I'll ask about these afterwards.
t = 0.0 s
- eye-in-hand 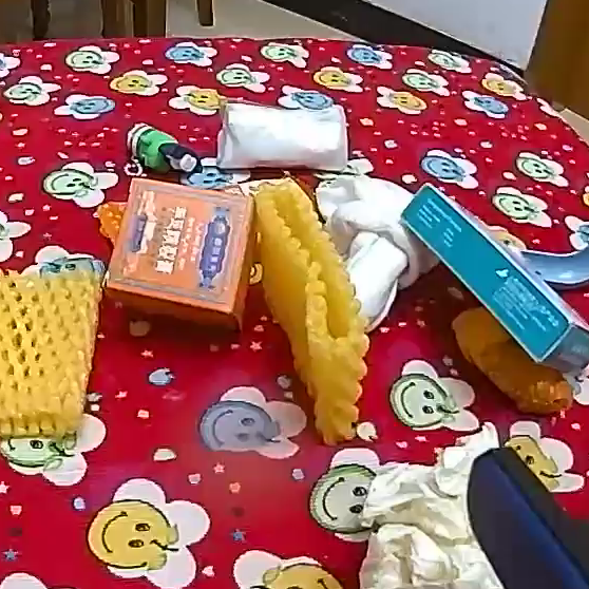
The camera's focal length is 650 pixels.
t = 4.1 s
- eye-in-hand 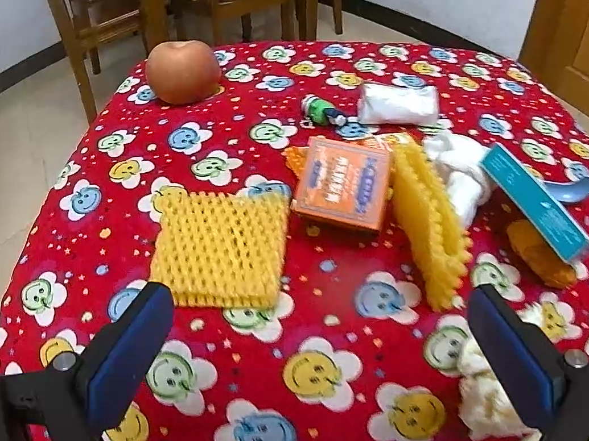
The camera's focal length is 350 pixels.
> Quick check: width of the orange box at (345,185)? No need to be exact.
approx. 5 centimeters
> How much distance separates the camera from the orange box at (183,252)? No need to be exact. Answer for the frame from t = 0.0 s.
approx. 23 centimeters
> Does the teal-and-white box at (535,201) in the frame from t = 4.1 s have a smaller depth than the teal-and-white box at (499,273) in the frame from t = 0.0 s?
yes
